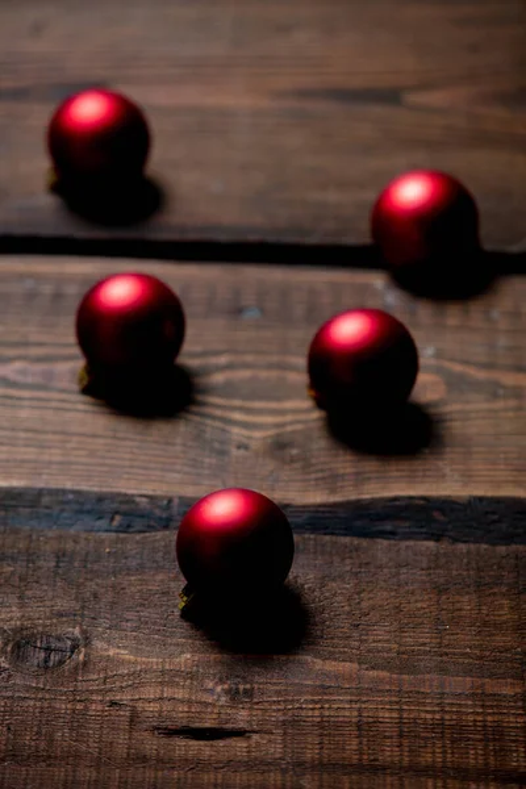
Does the red bauble at <234, 543> stretch wider than 8 centimetres? Write 1 for yes and 0 for no.

0

Please tell me the depth of the red bauble at <234, 543> as seen from the camera. Answer in a sentence.

It's about 57.8 centimetres away.

